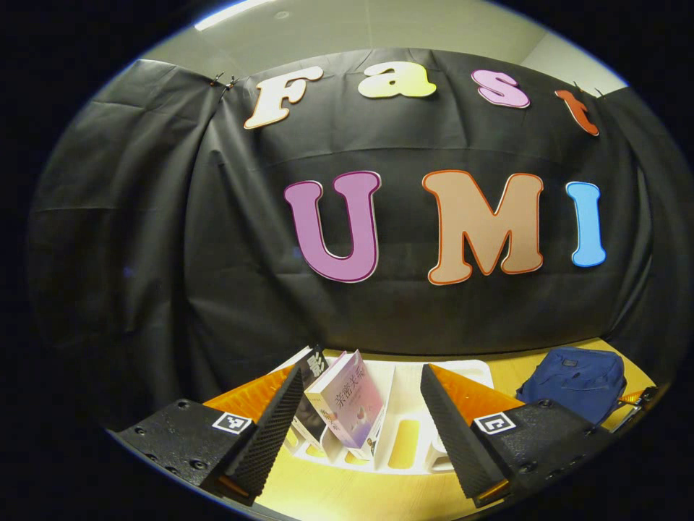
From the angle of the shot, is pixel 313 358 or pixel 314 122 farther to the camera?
pixel 314 122

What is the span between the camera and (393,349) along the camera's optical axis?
2.260 feet

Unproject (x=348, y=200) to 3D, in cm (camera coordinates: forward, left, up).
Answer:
(51.9, -0.3, 15.9)

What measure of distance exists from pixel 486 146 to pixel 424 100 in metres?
0.242

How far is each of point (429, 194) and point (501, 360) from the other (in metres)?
0.628

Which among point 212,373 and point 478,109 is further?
point 212,373

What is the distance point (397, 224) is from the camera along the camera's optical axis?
0.570m

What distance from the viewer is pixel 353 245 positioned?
1.937 ft

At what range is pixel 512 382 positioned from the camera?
0.440 metres

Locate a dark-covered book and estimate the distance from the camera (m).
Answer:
[315,365], 0.398 m

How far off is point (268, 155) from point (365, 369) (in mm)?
766

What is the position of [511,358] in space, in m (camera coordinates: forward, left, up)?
(0.549, -0.531, -0.365)

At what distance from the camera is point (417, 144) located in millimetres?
526

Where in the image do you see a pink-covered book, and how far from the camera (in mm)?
(347, 405), 306 mm

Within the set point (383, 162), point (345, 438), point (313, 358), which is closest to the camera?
point (345, 438)

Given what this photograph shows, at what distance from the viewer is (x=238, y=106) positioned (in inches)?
27.26

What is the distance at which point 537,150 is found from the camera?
39.8 cm

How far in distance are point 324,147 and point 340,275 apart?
0.430m

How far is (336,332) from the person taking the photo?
731mm
